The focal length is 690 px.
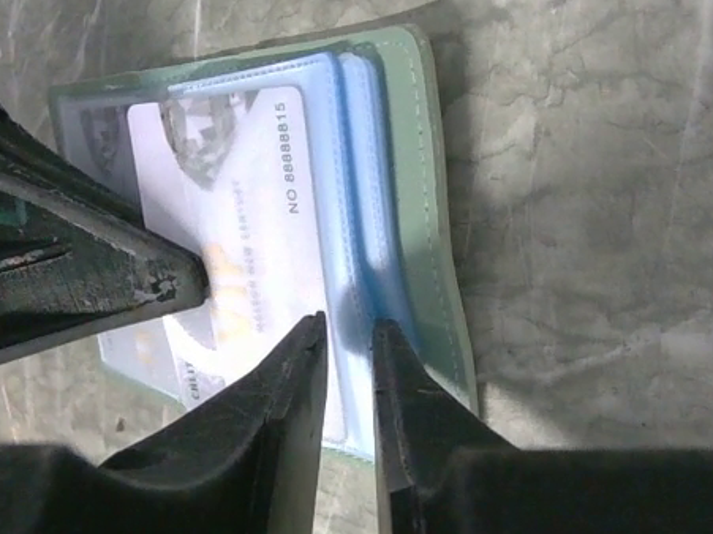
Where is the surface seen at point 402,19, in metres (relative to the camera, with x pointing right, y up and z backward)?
(0.009, 0.049, -0.135)

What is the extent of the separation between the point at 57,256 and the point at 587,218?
0.435ft

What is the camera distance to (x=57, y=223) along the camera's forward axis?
0.583 feet

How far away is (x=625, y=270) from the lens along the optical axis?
0.119 metres

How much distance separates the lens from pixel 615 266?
120 mm

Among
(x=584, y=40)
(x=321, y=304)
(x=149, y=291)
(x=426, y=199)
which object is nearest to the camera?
(x=584, y=40)

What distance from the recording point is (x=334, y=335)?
0.520 ft

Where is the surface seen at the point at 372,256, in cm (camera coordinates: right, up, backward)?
(0.3, 0.2, -14.5)

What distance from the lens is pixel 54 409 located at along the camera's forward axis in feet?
1.018

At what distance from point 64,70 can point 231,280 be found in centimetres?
10.9

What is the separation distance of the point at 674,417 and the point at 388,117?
76 mm

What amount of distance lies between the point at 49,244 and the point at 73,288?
0.042ft

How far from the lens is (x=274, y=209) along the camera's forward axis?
158mm

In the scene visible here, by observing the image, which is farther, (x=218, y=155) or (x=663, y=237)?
(x=218, y=155)

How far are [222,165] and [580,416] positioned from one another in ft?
0.324

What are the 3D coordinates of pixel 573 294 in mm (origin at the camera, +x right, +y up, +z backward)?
(40, -5, -126)

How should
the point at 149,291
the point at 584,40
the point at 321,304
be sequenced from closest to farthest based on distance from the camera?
the point at 584,40 → the point at 321,304 → the point at 149,291

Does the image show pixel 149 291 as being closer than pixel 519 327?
No

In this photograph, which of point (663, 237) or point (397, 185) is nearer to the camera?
point (663, 237)

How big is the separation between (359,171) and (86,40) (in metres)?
0.124

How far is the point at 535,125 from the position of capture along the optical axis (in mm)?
123

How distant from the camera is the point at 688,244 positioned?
0.110 m

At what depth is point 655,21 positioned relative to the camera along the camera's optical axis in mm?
104
